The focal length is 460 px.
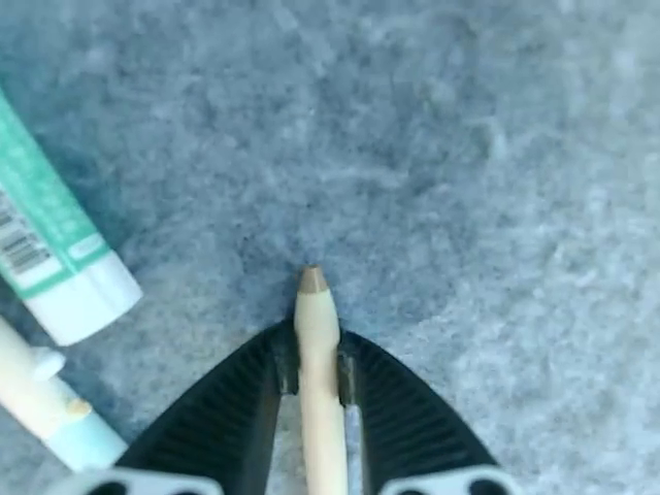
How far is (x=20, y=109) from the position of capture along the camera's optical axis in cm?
9.8

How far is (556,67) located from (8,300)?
137 millimetres

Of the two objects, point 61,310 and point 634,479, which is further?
point 634,479

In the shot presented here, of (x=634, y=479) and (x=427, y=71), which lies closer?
(x=427, y=71)

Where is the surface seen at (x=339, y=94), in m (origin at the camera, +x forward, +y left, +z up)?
(0.101, 0.001, 0.033)

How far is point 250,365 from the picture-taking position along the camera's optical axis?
0.336 ft

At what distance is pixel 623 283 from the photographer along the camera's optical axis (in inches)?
4.67

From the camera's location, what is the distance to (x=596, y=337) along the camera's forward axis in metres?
0.123

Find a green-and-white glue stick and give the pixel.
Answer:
(52, 249)

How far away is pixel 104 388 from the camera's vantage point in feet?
0.389

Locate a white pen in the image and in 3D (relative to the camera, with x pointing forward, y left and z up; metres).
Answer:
(41, 403), at (0.108, 0.070, -0.036)

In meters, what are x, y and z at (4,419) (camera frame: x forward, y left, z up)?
(0.120, 0.088, -0.044)

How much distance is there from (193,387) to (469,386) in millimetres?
72

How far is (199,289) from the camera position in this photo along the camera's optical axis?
11.2 cm

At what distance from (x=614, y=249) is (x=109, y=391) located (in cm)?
13.2

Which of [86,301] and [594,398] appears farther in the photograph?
[594,398]

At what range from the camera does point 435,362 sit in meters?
0.122

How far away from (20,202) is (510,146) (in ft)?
0.336

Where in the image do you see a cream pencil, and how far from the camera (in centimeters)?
(315, 352), 10.8 centimeters

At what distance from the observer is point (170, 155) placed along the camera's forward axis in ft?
0.338
